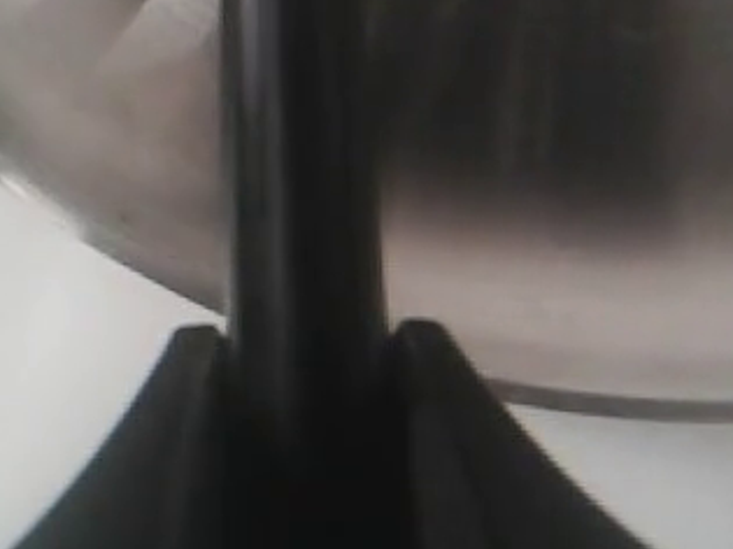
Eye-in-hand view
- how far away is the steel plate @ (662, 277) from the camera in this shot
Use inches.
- Approximately 6.1 inches.
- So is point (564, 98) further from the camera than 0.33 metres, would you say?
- no
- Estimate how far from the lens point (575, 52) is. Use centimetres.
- 14.5 centimetres from the camera.
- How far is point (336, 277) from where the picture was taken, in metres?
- It's roughly 0.101 metres from the lens.
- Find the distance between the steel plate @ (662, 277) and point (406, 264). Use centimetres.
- Close to 3.3 centimetres.
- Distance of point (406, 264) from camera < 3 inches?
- no
